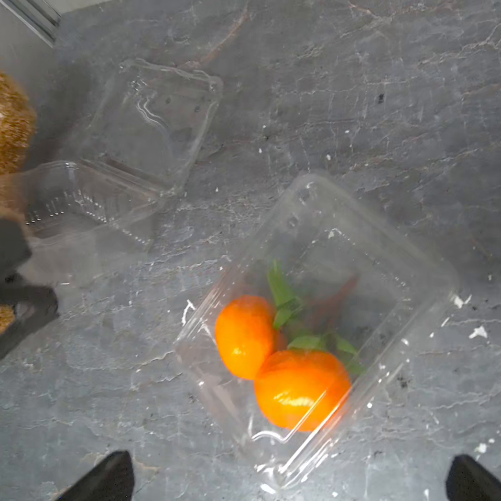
end effector advance needed to reach the oranges at pixel (300, 386) = 9 cm
